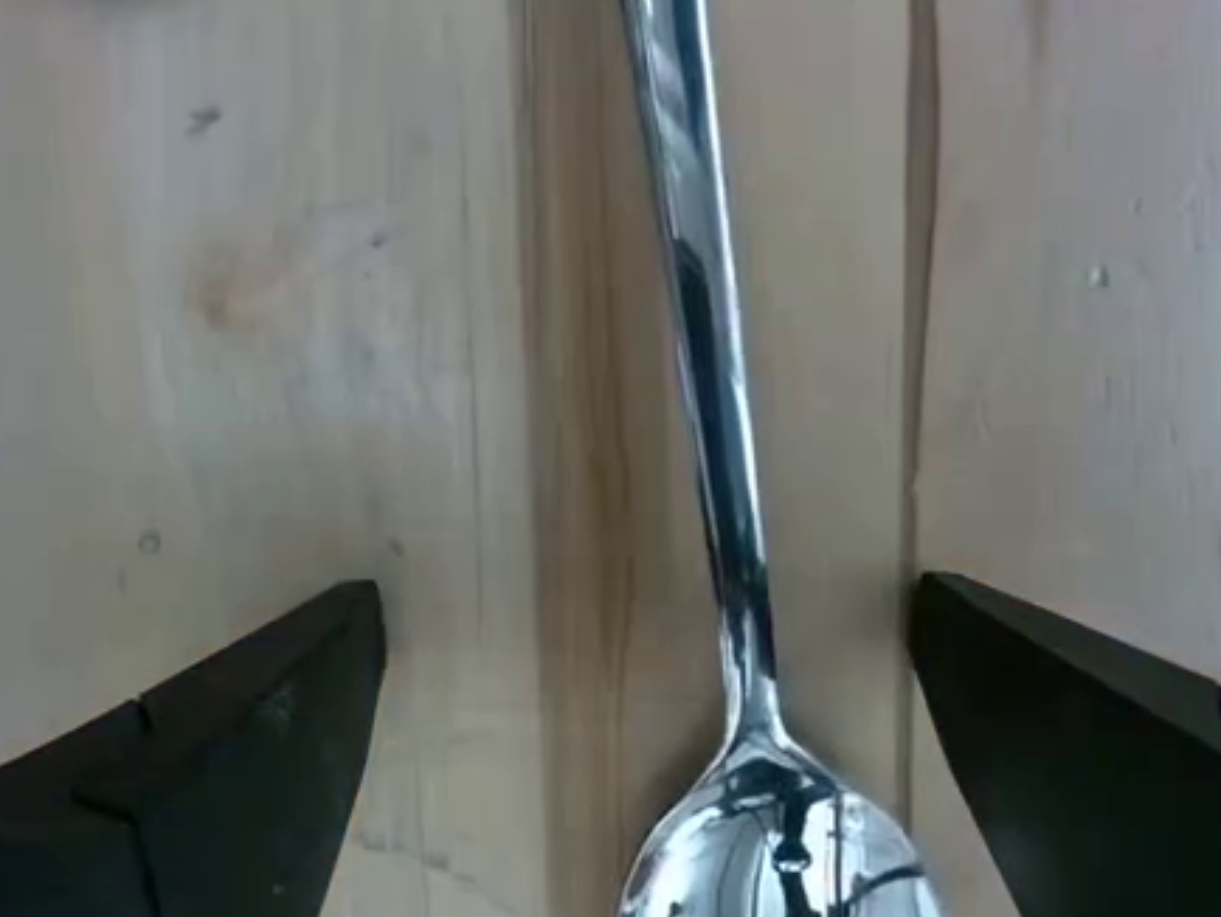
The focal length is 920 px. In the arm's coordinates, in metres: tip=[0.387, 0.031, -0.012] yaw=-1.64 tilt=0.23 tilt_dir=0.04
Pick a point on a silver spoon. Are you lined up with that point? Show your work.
Silver spoon: at (735, 648)
Where the gripper would land: (671, 629)
Gap right in the picture ≈ 0.006 m
Gap up in the picture ≈ 0.000 m
Picture right, in the arm's axes = (cos(yaw), sin(yaw)) = (cos(-1.64), sin(-1.64)) = (-0.069, -0.998)
Picture up, in the arm's axes = (-sin(yaw), cos(yaw)) = (0.998, -0.069)
Move = gap right × picture right + gap up × picture up = 0.006 × (-0.069, -0.998) + 0.000 × (0.998, -0.069) = (0.000, -0.006) m
Goal = tip + move = (0.387, 0.031) + (0.000, -0.006) = (0.387, 0.025) m
Length of the move = √(0.000² + (-0.006)²) = 0.006 m
Lined up (within 0.02 m)? 0.006 < 0.02, so yes
